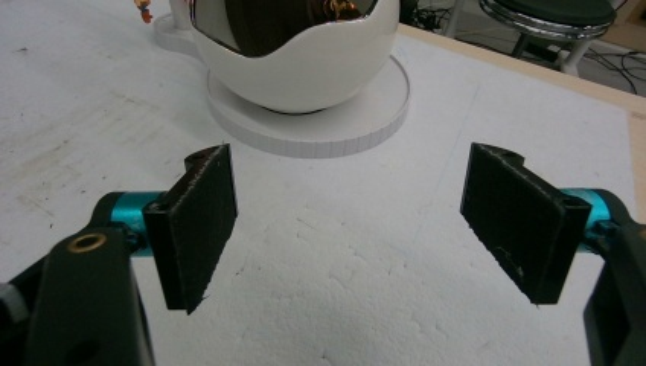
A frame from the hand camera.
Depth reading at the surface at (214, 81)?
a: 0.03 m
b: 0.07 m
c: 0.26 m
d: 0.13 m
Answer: c: 0.26 m
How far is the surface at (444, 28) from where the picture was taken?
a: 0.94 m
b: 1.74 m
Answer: b: 1.74 m
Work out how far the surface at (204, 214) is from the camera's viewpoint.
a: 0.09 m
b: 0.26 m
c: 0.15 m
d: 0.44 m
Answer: a: 0.09 m
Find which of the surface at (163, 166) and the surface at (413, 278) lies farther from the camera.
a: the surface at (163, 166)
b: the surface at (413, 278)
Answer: a: the surface at (163, 166)
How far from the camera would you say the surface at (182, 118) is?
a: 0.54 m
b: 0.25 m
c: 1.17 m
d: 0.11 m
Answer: b: 0.25 m
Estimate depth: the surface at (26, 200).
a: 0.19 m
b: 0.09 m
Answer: a: 0.19 m
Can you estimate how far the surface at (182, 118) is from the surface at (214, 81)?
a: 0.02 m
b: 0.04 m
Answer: b: 0.04 m
